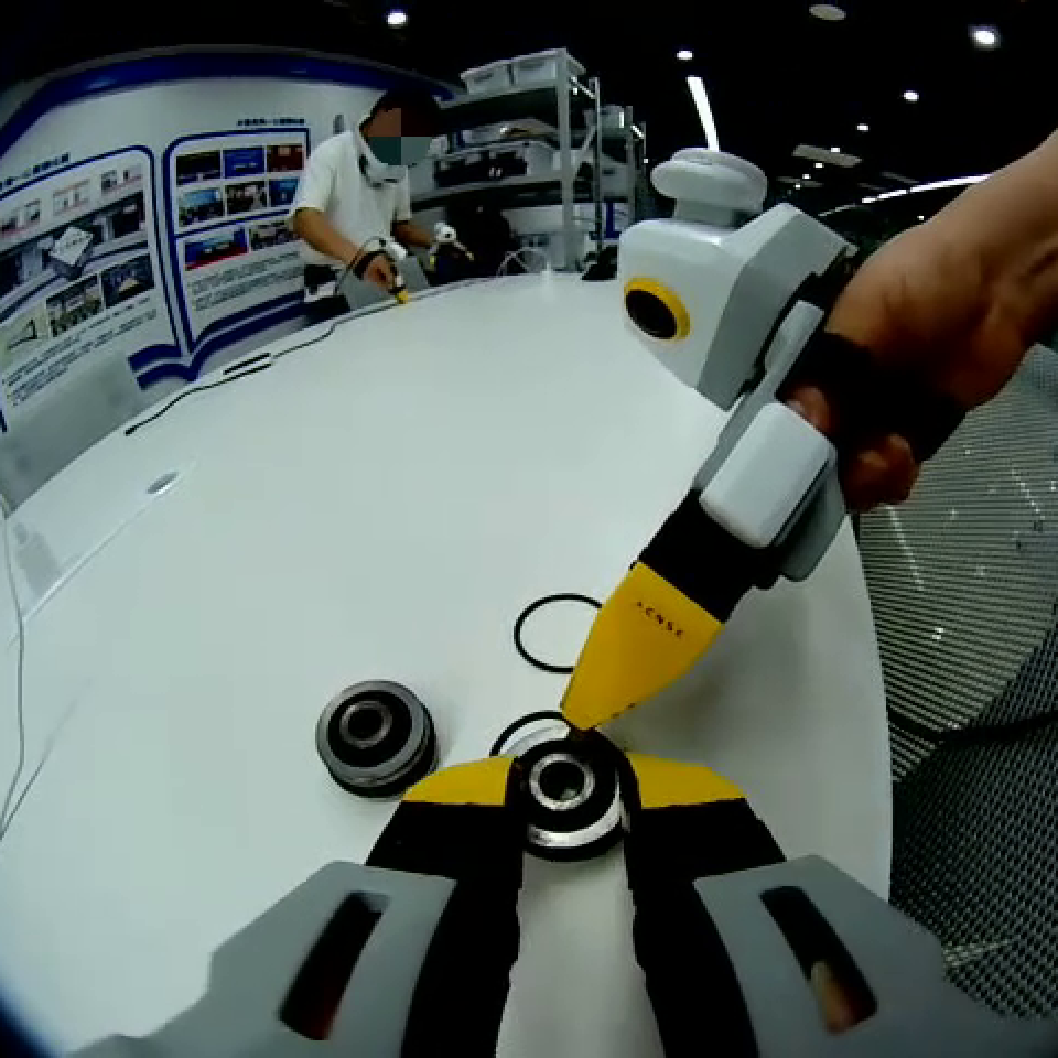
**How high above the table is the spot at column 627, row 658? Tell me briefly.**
It's 2.4 inches up.

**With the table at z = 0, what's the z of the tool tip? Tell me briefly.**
The drop is 1.4 inches.

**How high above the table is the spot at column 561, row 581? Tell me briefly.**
Its height is 0.0 inches.

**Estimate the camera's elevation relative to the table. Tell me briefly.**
It's 6.0 inches up.

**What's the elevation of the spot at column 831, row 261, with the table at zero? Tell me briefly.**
It's 5.9 inches up.

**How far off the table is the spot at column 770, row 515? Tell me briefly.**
It's 3.7 inches up.

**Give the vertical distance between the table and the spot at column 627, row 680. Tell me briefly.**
It's 2.2 inches up.

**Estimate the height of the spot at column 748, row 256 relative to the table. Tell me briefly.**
Its height is 5.8 inches.

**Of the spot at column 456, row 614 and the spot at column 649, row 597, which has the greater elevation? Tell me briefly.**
It's the spot at column 649, row 597.

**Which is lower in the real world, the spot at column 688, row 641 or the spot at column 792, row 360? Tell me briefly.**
It's the spot at column 688, row 641.

